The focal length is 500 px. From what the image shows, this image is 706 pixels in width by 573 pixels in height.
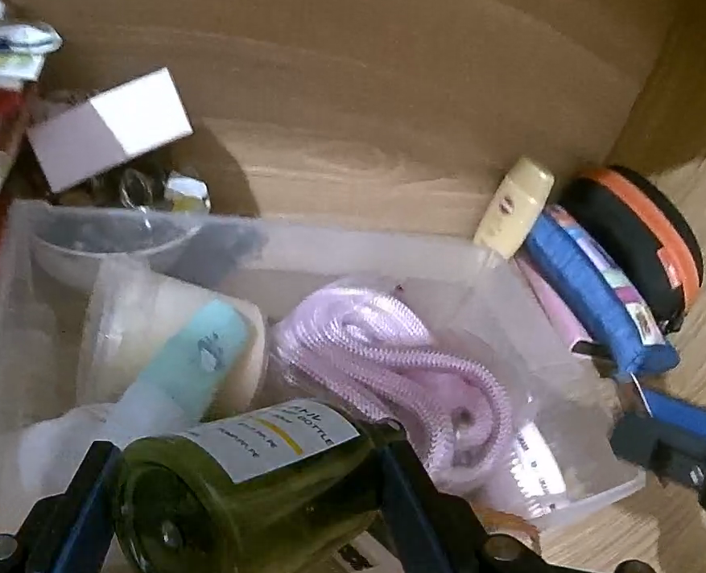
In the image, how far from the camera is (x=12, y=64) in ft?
0.436

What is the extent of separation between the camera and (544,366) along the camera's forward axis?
247 millimetres

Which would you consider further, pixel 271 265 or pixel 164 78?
pixel 271 265

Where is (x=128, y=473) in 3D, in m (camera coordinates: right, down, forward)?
(-0.046, 0.039, 0.090)

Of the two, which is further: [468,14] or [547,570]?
[468,14]

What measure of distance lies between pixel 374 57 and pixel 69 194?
8.33 inches

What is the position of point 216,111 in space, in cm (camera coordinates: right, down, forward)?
(-8.0, -11.0, 28.5)

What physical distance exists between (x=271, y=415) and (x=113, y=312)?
0.080 metres

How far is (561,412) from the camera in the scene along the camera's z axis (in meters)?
0.234

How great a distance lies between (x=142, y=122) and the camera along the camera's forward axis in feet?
0.655

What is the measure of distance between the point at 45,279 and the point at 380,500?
0.563 ft

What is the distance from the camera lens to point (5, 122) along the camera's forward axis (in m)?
0.136

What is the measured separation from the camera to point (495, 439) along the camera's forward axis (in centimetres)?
17.8

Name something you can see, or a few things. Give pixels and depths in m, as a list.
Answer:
- cream jar (132, 328): 0.156 m
- teal tube (188, 360): 0.151 m
- green bottle (245, 513): 0.081 m

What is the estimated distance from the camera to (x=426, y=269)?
0.276 meters

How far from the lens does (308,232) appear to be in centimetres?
22.7

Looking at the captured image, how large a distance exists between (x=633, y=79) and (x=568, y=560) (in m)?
0.429

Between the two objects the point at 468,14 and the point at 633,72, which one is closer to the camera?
the point at 468,14
